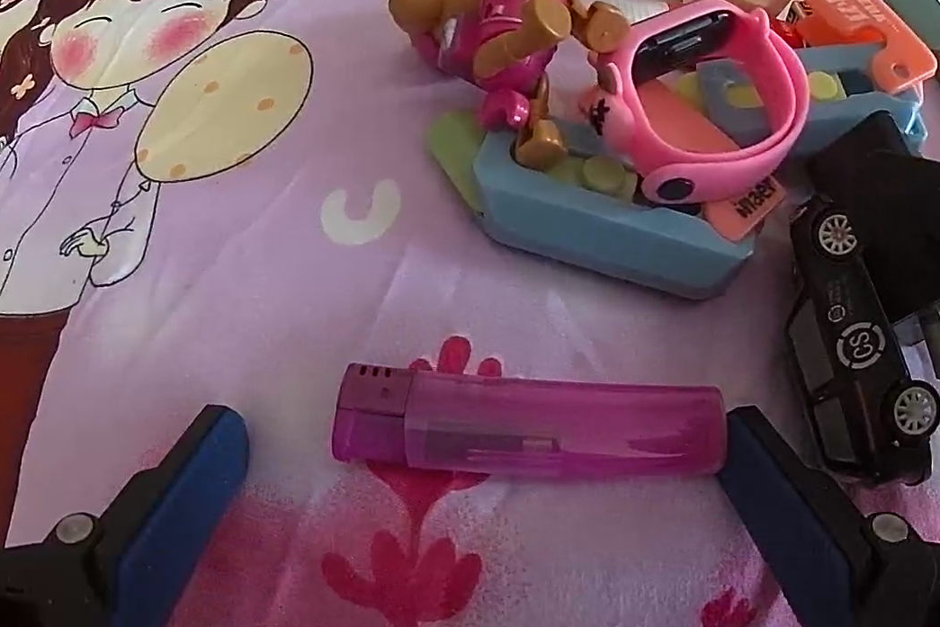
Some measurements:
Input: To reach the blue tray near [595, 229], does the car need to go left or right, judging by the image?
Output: left
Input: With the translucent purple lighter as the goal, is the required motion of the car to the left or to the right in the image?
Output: left
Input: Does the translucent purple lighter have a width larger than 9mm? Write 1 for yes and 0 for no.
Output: 1
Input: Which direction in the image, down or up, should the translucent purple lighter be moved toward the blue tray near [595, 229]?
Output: up
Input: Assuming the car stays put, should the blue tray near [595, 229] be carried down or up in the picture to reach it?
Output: down
